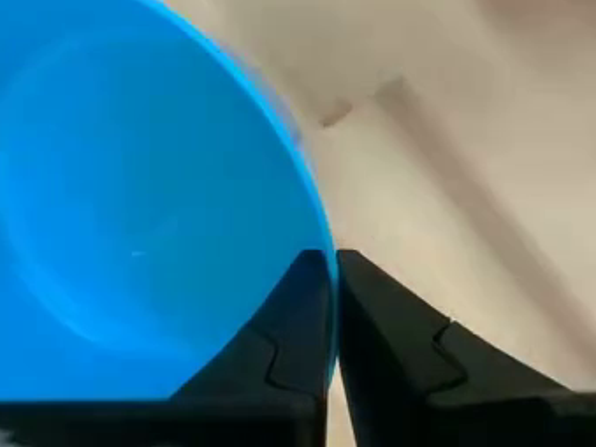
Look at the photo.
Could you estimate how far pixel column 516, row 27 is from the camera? Pixel column 516, row 27 sits about 9.9in away.
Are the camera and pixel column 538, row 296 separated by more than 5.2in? yes
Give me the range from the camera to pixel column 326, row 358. Pixel column 326, row 358 sits about 2.7in away.
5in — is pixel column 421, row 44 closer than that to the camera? no
